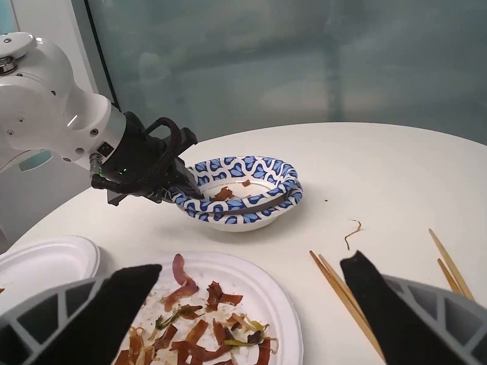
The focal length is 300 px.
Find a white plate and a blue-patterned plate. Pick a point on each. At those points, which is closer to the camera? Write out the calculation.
White plate: at (57, 261), depth ≈ 42.2 cm
Blue-patterned plate: at (243, 214), depth ≈ 36.3 cm
Comparison: 36.3 < 42.2
Closer: blue-patterned plate
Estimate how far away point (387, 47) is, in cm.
70.9
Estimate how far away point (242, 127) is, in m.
1.037
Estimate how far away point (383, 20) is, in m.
0.683
